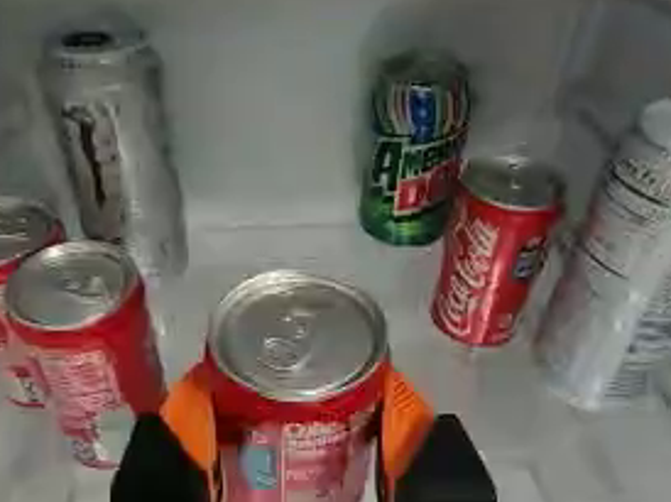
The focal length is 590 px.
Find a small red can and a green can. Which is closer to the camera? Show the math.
Small red can: at (498, 255), depth ≈ 33.0 cm
Green can: at (415, 153), depth ≈ 38.8 cm
Compare the depths: 33.0 < 38.8
Closer: small red can
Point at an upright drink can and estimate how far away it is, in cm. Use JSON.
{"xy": [297, 454], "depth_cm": 18.8}
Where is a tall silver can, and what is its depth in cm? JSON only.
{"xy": [121, 165], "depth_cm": 32.5}
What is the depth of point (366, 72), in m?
0.40
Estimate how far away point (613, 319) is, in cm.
29.0
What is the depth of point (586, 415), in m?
0.34
